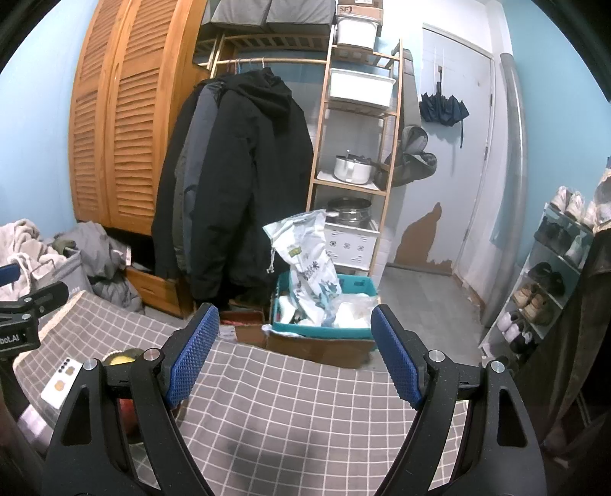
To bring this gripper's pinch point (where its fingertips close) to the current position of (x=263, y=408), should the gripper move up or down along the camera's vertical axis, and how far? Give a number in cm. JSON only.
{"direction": "down", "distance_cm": 28.0}

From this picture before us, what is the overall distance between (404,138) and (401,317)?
0.962 m

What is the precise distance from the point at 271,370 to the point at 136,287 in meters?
0.893

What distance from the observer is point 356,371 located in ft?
1.526

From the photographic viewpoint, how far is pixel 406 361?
0.071 m

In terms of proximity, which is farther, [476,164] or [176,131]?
[476,164]

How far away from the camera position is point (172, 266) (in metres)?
0.754

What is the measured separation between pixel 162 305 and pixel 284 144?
0.895 meters

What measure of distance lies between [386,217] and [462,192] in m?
0.891

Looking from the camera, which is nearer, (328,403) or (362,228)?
(328,403)

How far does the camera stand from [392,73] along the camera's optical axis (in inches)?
31.52

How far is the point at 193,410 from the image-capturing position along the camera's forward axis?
0.334 m

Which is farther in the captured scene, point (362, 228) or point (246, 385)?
point (362, 228)

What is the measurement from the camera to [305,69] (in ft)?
2.948

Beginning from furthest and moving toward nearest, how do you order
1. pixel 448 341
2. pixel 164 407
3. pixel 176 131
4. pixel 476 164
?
pixel 476 164, pixel 448 341, pixel 176 131, pixel 164 407

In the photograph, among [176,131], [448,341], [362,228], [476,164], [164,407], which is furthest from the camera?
[476,164]

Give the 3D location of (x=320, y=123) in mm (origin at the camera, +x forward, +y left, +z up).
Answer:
(763, -90, 444)

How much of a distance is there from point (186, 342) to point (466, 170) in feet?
6.350

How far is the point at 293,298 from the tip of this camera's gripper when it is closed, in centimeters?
61.5

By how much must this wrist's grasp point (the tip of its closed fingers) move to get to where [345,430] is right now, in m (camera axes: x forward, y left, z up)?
(0.225, -0.097, -0.326)

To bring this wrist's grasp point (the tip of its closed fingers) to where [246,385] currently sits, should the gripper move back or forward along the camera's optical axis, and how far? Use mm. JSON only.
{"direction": "forward", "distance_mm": 286}

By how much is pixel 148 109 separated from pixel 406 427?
1.189 metres

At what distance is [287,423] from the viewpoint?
1.182 feet

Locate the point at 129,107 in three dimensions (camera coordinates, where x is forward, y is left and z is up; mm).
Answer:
(614, 639, 538)

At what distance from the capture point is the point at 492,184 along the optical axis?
1.250 m

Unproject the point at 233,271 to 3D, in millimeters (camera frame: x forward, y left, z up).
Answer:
(809, 219, -87)

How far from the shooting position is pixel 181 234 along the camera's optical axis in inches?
27.51
